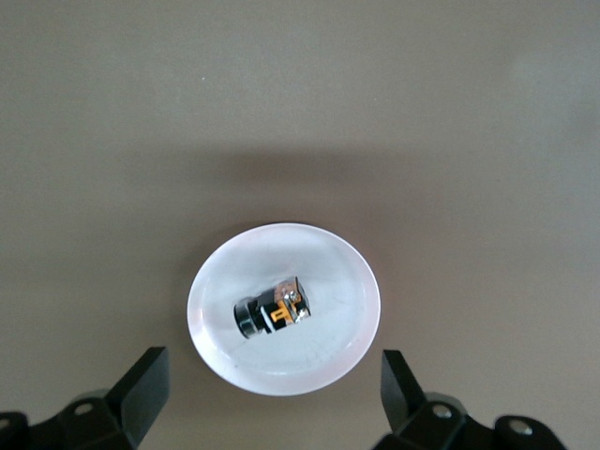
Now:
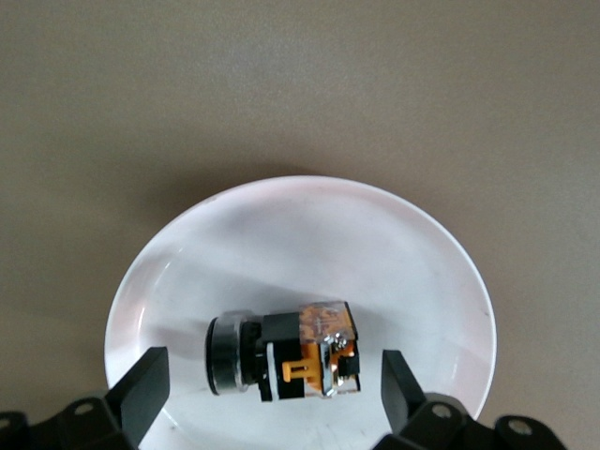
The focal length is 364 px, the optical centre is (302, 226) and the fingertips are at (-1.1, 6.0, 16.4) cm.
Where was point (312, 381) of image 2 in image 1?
[287, 317]
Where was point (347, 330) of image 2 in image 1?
[295, 290]
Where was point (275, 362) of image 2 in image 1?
[266, 314]
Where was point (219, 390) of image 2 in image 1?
[249, 336]
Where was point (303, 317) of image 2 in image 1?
[276, 290]
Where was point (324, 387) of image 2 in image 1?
[293, 318]
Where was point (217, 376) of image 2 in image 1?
[245, 331]
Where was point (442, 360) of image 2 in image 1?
[355, 289]
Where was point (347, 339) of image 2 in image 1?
[296, 294]
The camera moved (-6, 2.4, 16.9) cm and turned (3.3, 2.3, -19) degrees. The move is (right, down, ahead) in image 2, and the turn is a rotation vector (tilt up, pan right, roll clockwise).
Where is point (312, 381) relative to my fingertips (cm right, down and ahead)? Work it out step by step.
In image 1: (287, 317)
Lens distortion: small
Without the rotation = (287, 317) rotated by (-3.3, -2.3, 19) degrees = (239, 327)
Shift in x = 239 - 312 = -73 px
Pixels from centre = 239 - 302 = -63 px
Depth = (focal length * move right - pixels from centre * move ahead) / shift = (364 * (-6) - (-63) * 16.9) / (-73) = (-2184 - (-1064.7)) / (-73) = -1119.3 / (-73) = 15.3 cm
Right of the camera = (x - centre x) * depth / focal length = (312 - 302) * 15.3 / 364 = 0.4 cm
Down from the camera = (y - centre y) * depth / focal length = (381 - 226) * 15.3 / 364 = 6.5 cm
Offset = (right, down, depth) - fingertips = (0.4, 6.5, 15.3) - (-1.1, 6.0, 16.4) = (1.5, 0.5, -1.1) cm
Is that point where the fingertips would close? yes
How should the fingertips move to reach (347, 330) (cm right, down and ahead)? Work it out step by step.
In image 1: (295, 290)
Lens distortion: small
Without the rotation = (295, 290) rotated by (-3.3, -2.3, 19) degrees = (256, 303)
Shift in x = 256 - 347 = -91 px
Pixels from centre = 256 - 302 = -46 px
Depth = (focal length * move right - pixels from centre * move ahead) / shift = (364 * (-6) - (-46) * 16.9) / (-91) = (-2184 - (-777.4)) / (-91) = -1406.6 / (-91) = 15.5 cm
Right of the camera = (x - centre x) * depth / focal length = (347 - 302) * 15.5 / 364 = 1.9 cm
Down from the camera = (y - centre y) * depth / focal length = (330 - 226) * 15.5 / 364 = 4.4 cm
Offset = (right, down, depth) - fingertips = (1.9, 4.4, 15.5) - (-1.1, 6.0, 16.4) = (3.0, -1.6, -0.9) cm
Is that point where the fingertips would close? maybe
